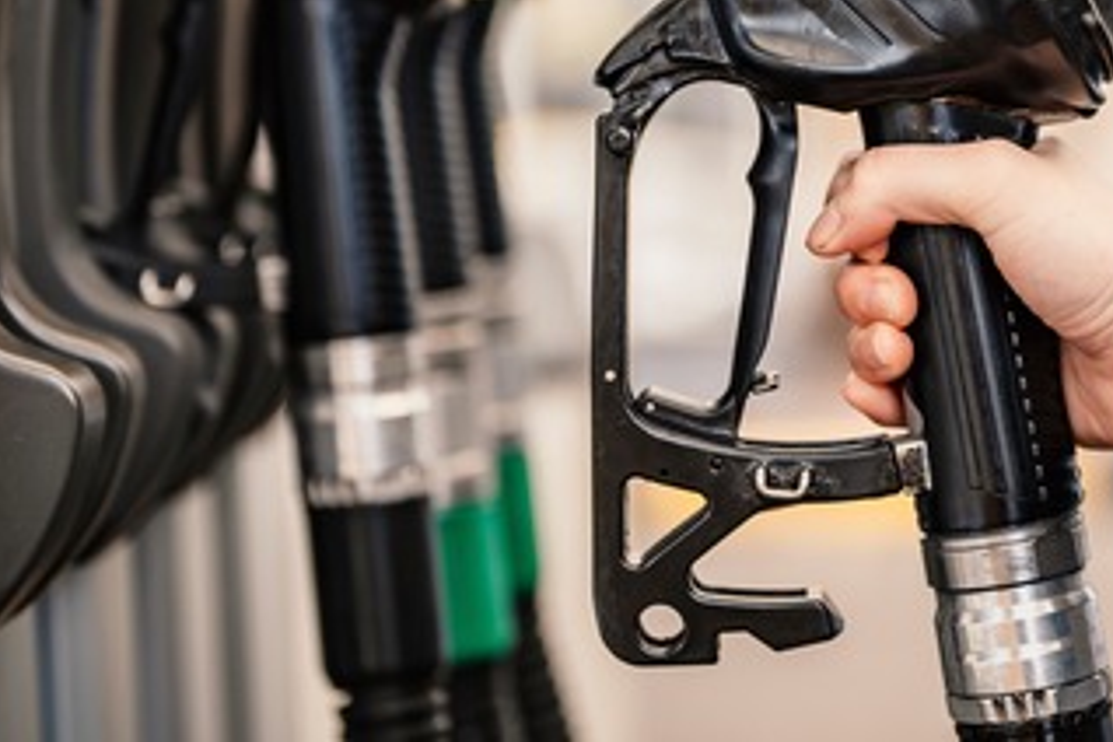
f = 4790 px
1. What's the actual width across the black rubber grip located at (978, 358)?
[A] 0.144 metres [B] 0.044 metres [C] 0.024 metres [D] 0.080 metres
[B] 0.044 metres
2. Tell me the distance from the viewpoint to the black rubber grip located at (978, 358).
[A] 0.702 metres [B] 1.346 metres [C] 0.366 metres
[B] 1.346 metres
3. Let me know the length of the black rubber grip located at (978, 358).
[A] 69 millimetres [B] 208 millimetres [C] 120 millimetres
[C] 120 millimetres
